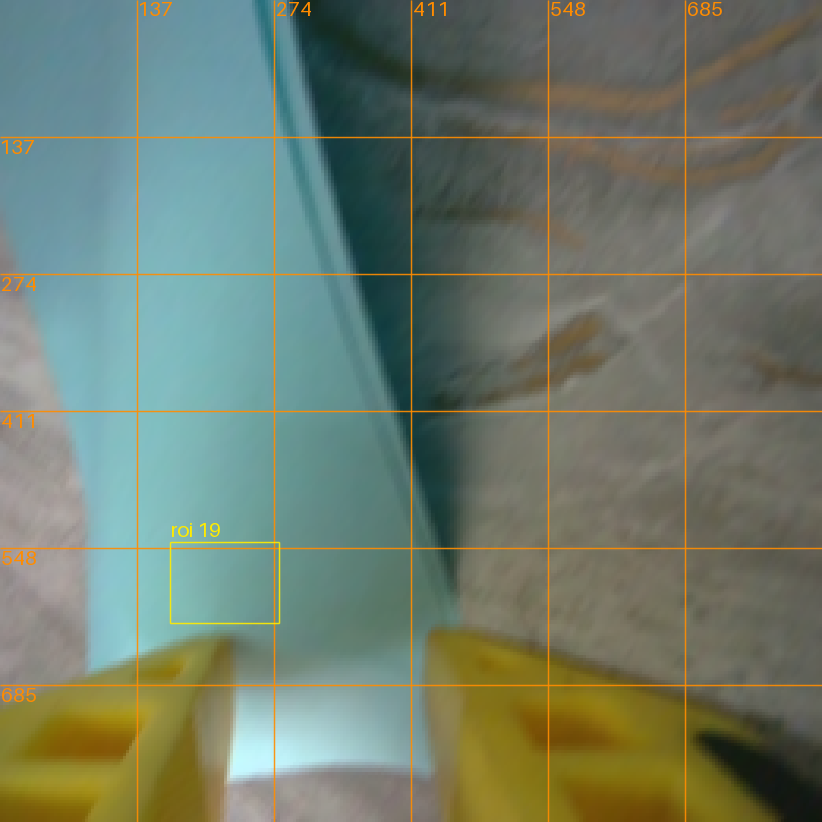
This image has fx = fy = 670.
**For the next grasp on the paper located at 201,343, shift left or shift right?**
left

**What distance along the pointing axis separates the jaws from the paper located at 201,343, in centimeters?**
about 2.3 centimeters

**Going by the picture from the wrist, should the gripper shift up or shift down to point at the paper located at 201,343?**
up

